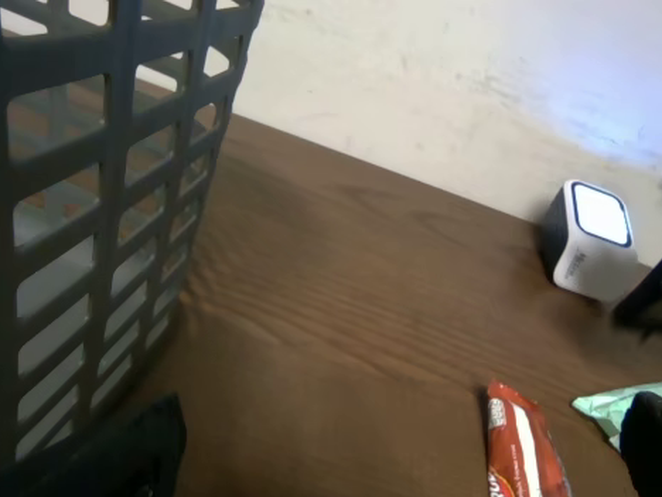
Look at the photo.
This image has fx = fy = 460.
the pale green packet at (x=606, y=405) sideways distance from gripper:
16 centimetres to the right
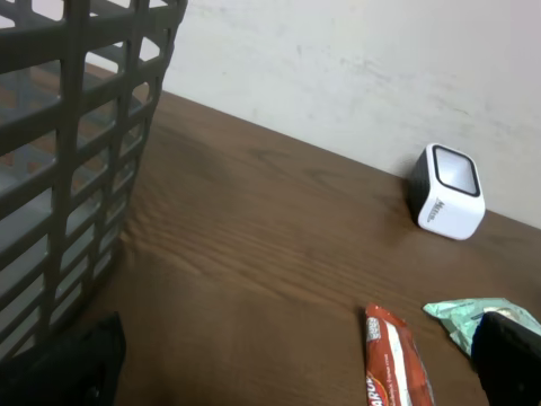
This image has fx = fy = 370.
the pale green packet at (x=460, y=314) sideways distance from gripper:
16 centimetres to the right
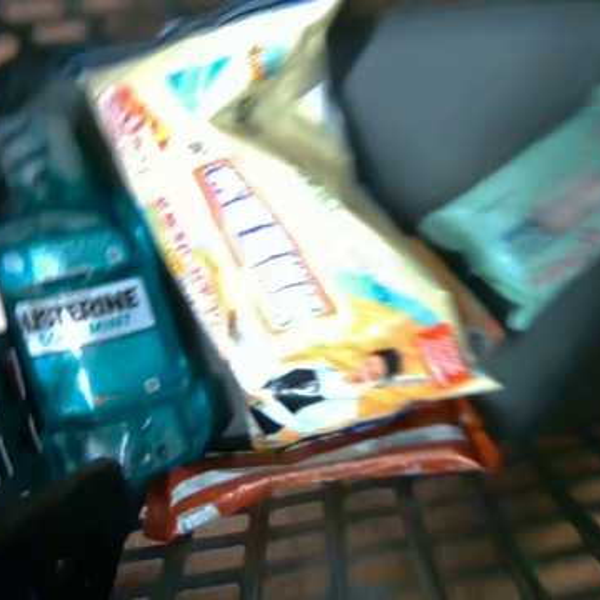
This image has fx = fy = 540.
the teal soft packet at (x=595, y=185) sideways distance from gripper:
11 centimetres to the right
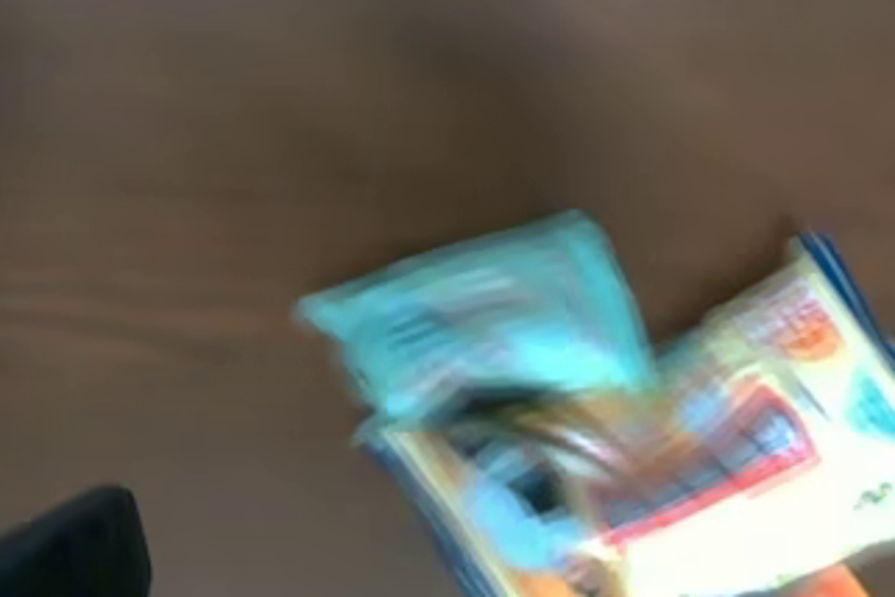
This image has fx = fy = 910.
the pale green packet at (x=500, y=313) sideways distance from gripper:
3 centimetres to the left
